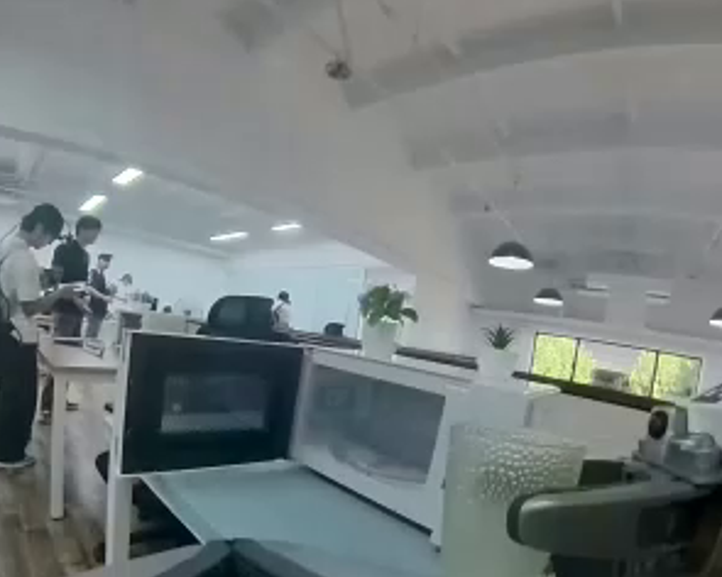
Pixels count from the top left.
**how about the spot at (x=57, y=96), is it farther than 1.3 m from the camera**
yes

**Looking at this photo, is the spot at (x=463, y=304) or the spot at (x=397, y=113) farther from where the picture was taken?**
the spot at (x=463, y=304)

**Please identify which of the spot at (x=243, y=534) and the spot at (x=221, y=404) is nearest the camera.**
the spot at (x=243, y=534)

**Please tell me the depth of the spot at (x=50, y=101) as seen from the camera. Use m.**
1.92 m

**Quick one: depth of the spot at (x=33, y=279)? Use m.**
1.38 m

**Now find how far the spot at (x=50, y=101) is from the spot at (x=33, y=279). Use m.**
1.53 m

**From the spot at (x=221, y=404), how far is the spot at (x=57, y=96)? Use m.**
2.81 m

